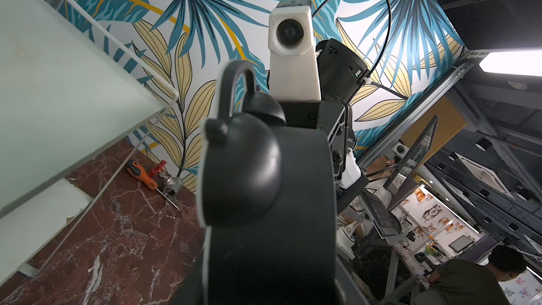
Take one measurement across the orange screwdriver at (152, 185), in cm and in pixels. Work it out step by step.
Actual span ~ 19.5 cm
Opposite edges: (127, 162), (180, 210)
Span in the image = sqrt((180 - 127)**2 + (210 - 162)**2) = 72 px
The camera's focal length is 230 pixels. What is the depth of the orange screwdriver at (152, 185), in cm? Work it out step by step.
Depth = focal length * actual span / span in the image = 230 * 19.5 / 72 = 62.3 cm
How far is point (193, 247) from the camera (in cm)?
60.8
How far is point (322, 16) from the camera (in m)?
0.674
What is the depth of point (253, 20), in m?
0.671
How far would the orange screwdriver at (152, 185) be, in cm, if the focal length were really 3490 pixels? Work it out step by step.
Depth = focal length * actual span / span in the image = 3490 * 19.5 / 72 = 945.2 cm
